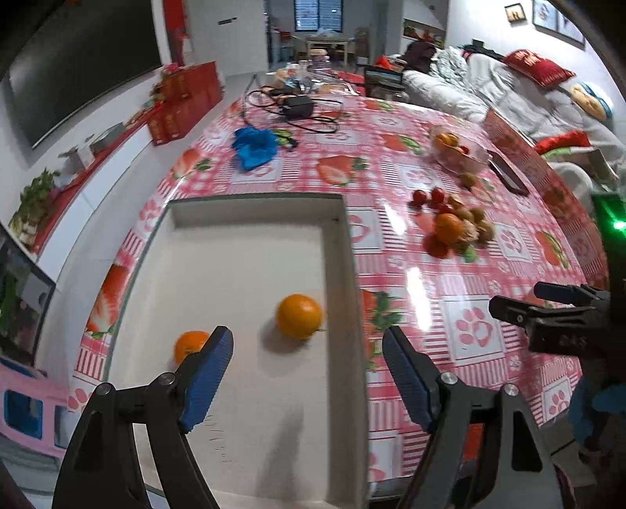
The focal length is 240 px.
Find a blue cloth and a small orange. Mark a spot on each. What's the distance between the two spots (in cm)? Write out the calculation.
Blue cloth: at (255, 145), depth ~ 36.2 cm
Small orange: at (298, 313), depth ~ 17.1 cm
Difference in the image plane ~ 25.1 cm
Depth difference = 36.2 - 17.1 = 19.1 cm
Distance = sqrt(difference in the image plane**2 + depth difference**2) = sqrt(25.1**2 + 19.1**2) = 31.5 cm
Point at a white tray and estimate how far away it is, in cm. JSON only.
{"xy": [281, 437], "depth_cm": 14.5}
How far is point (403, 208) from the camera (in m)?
0.29
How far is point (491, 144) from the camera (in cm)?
46.3
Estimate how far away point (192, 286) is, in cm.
22.1
